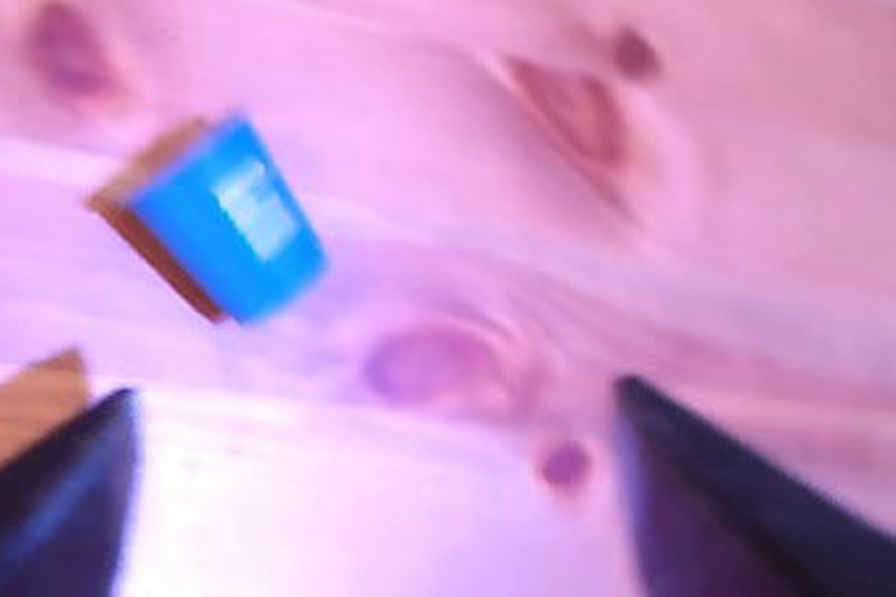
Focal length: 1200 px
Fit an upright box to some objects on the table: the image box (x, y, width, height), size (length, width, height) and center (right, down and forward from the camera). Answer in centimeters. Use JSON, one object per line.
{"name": "small blue box", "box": [125, 114, 201, 207], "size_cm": [3.7, 2.6, 3.1], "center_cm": [-4.7, -1.3, 24.6]}

